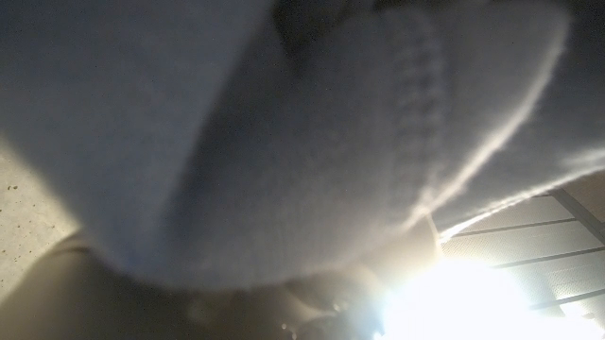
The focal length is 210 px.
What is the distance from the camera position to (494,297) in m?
1.21

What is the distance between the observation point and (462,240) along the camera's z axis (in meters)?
1.35

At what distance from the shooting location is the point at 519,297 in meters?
1.22

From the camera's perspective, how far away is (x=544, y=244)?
4.560ft

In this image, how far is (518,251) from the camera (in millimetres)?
1348

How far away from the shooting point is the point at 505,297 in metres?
1.22

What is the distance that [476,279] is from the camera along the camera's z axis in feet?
4.10

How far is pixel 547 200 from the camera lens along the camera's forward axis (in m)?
1.55

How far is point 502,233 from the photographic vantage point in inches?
54.99
